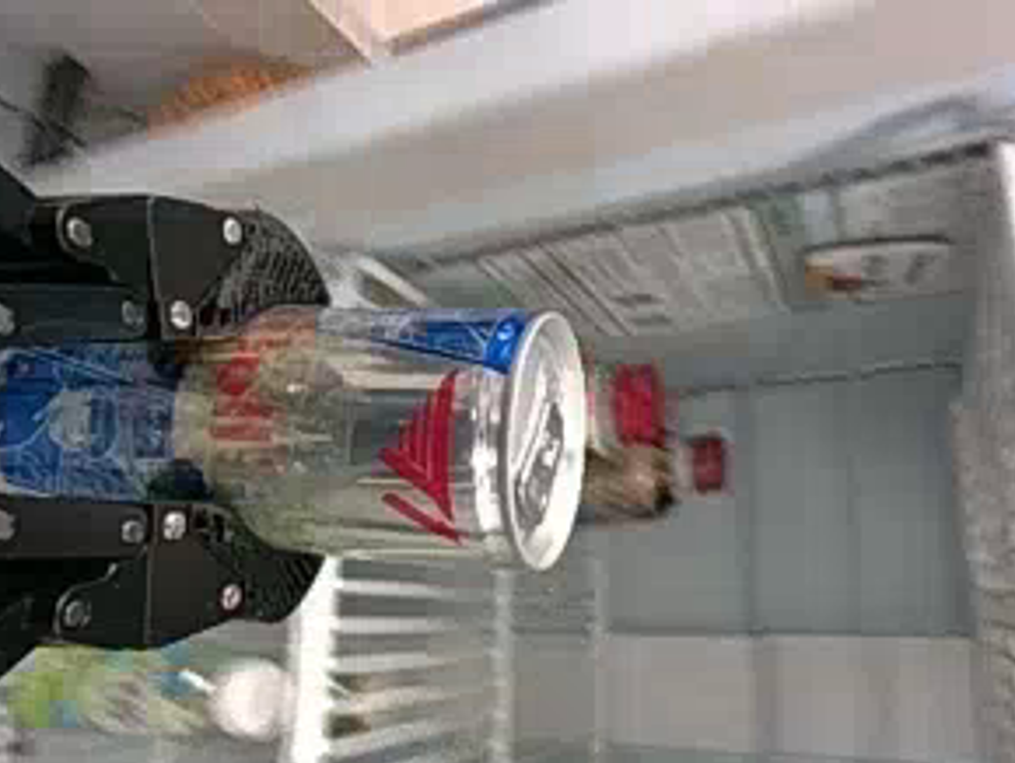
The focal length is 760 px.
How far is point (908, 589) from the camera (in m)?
0.546
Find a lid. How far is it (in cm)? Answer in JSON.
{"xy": [250, 687], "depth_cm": 41.0}
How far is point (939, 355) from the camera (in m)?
0.525
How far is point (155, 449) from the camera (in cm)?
15.2
